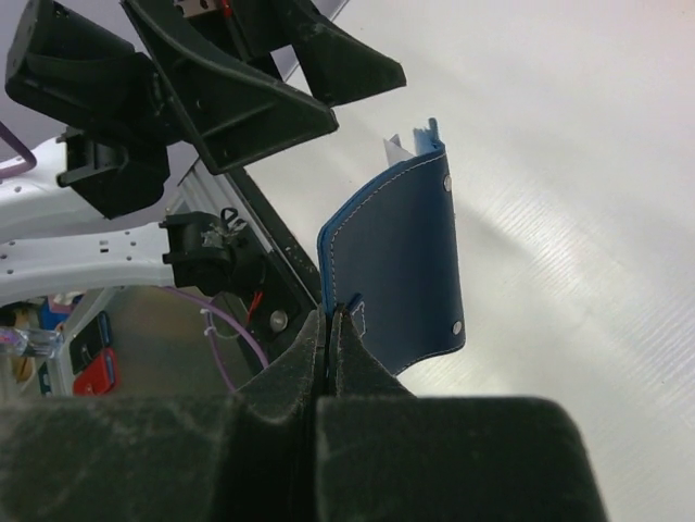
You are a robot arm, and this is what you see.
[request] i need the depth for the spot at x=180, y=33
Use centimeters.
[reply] About 21.9 centimetres.
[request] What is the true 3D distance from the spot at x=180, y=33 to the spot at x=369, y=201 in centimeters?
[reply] My estimate is 15.6 centimetres.
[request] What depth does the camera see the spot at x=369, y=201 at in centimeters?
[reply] It's roughly 14.4 centimetres from the lens.
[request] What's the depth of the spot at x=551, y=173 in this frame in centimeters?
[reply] Depth: 41.8 centimetres.
